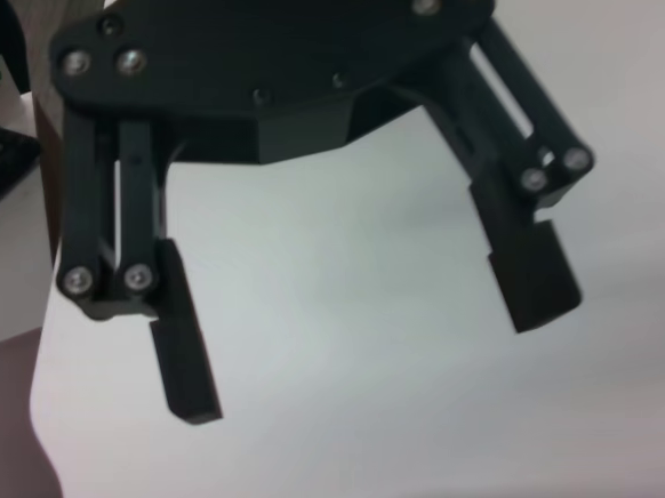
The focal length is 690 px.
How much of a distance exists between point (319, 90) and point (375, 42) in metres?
0.015

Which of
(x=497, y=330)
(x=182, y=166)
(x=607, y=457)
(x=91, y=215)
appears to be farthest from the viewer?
(x=182, y=166)

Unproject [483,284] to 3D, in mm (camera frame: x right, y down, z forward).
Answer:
(65, 15, 296)

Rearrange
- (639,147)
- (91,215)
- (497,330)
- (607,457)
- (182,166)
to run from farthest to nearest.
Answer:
(182,166) → (639,147) → (497,330) → (607,457) → (91,215)

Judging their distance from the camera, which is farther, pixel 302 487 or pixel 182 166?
pixel 182 166

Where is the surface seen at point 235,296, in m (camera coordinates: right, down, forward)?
(-0.045, 0.022, 0.319)

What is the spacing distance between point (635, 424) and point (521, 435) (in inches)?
1.57

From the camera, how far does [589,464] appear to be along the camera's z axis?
0.793 ft

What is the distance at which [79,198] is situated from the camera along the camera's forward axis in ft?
0.457

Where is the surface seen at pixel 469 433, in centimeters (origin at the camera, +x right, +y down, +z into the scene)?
(5.1, 6.9, 25.7)

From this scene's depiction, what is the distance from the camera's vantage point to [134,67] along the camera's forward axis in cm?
14.0

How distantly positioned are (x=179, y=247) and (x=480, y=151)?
0.227m

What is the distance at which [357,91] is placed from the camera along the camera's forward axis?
13.9 cm

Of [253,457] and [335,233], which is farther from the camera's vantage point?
[335,233]

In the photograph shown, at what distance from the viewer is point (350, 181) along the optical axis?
0.351 m

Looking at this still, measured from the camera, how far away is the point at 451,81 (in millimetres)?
148

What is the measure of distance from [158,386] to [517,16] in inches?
11.36

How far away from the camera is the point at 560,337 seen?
0.900 feet

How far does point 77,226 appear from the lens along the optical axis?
138 mm

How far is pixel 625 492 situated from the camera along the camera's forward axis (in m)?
0.233

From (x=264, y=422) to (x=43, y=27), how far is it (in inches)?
80.23

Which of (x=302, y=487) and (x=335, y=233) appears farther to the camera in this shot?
(x=335, y=233)

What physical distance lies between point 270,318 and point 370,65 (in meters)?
0.185
